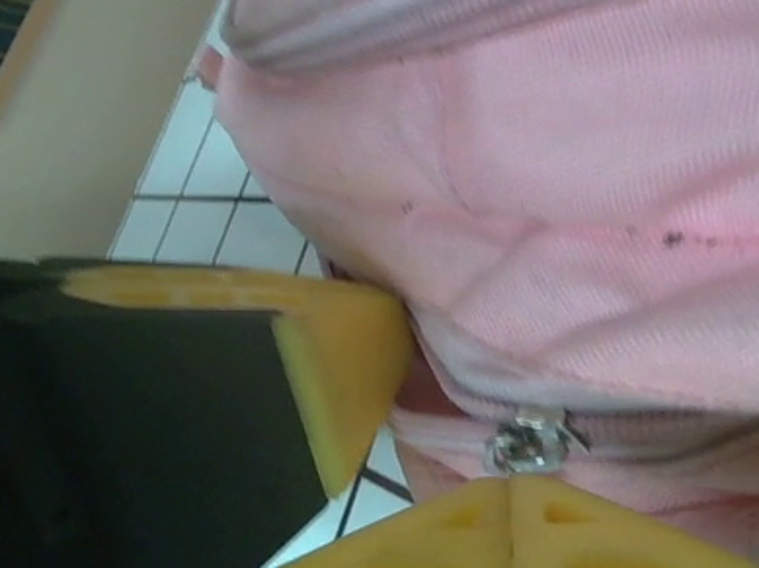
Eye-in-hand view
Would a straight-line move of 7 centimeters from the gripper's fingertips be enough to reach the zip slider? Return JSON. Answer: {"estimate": true}
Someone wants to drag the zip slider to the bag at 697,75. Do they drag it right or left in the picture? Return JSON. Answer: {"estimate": "right"}
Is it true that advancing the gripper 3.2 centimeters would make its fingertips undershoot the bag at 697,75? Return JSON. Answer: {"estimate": false}
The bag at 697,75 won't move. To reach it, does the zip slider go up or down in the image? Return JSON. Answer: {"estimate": "up"}
